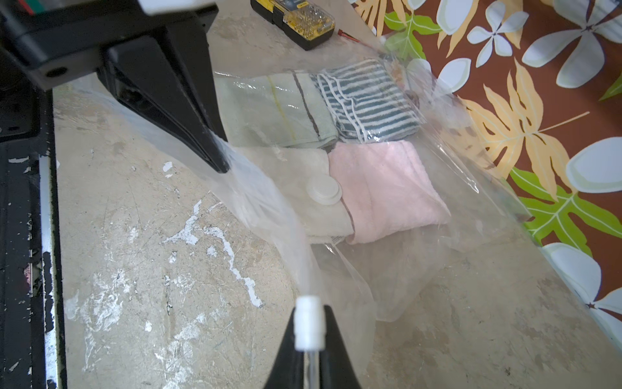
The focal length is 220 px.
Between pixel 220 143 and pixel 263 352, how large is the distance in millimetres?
238

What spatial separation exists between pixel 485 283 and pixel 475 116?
1.113 ft

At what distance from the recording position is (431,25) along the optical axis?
52.3 cm

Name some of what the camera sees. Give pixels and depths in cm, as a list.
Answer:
- yellow bit case [303, 23]: 51.1 cm
- vacuum bag [471, 175]: 47.1 cm
- white slider clip [308, 322]: 7.4 cm

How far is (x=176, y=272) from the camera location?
27.3 cm

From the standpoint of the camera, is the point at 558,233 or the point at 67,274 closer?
the point at 67,274

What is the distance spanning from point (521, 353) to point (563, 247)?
24.0cm

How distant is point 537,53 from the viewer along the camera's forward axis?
0.385 metres

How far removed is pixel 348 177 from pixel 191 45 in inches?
10.68

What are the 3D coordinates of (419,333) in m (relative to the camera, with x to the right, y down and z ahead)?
(0.156, 0.183, 0.308)

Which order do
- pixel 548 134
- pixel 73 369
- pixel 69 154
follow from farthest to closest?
pixel 548 134, pixel 69 154, pixel 73 369

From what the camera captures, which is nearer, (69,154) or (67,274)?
(67,274)

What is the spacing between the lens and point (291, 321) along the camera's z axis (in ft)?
0.267

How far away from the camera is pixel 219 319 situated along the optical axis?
0.263 m

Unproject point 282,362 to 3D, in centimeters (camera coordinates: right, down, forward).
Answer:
(-0.8, 4.7, 6.5)

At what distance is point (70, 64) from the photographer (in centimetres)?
9.3

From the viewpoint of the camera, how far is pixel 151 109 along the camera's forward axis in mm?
142

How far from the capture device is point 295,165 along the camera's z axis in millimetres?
341
